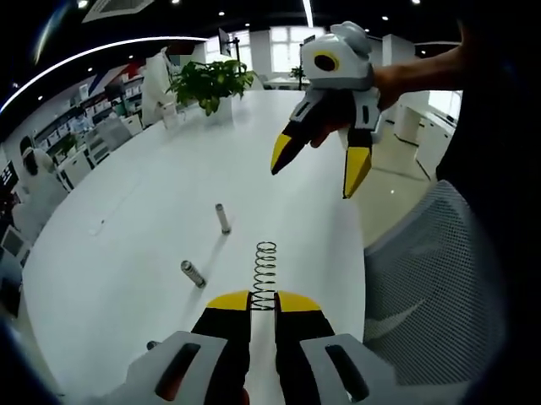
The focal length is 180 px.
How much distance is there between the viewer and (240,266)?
0.816ft

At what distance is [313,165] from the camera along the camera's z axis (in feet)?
1.41

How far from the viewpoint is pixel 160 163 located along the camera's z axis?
1.673 feet

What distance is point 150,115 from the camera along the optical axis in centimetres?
111.3

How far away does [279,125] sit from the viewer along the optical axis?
2.181 feet

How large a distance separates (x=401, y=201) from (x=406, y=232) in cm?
173.4

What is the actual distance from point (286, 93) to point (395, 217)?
4.912ft

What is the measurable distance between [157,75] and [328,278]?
62.22 inches

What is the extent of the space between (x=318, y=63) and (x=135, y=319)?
40.9cm

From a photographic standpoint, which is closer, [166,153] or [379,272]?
[379,272]

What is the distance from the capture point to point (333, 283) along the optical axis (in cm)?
21.9

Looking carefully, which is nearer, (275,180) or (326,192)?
(326,192)

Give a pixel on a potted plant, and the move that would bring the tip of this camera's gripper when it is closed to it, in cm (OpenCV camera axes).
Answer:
[207,80], offset (-24.1, -58.5, 44.2)

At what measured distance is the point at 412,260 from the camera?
166 mm

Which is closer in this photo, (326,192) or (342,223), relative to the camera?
(342,223)

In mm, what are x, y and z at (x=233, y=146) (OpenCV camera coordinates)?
(-102, -202, 535)

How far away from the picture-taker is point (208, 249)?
10.66 inches

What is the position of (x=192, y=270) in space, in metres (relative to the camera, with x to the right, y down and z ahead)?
(-0.089, 0.073, 0.195)

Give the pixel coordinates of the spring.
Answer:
(264, 270)
